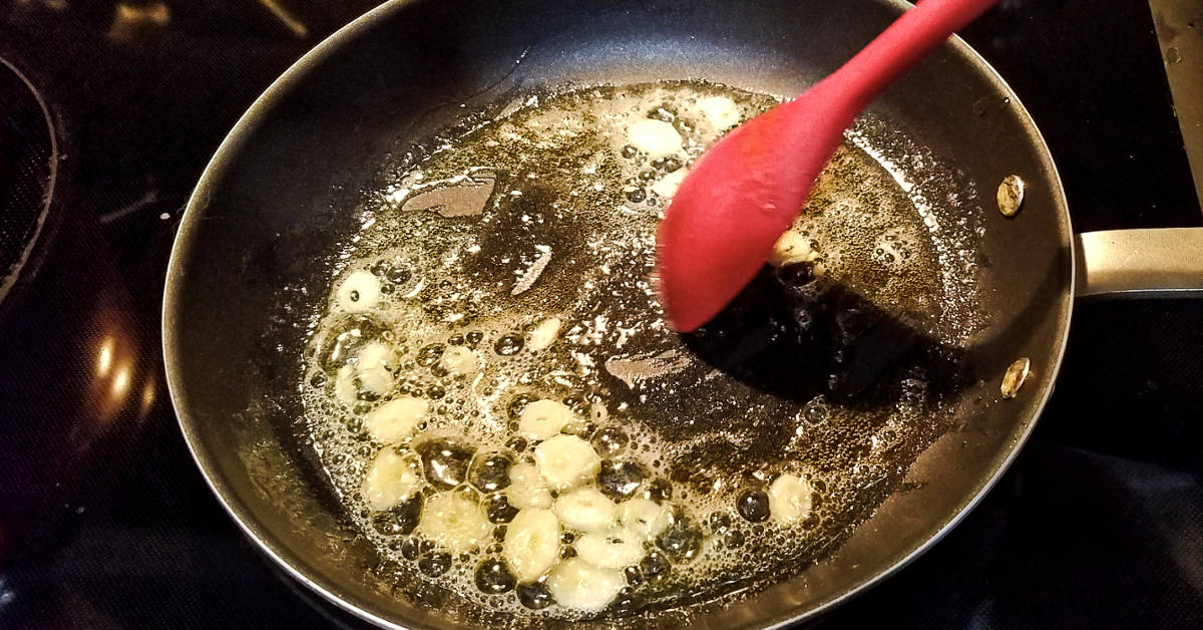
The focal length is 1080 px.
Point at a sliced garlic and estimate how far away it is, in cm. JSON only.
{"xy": [583, 584], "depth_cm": 29.4}
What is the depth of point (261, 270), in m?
0.352
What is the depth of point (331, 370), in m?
0.338
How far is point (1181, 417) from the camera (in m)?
0.324
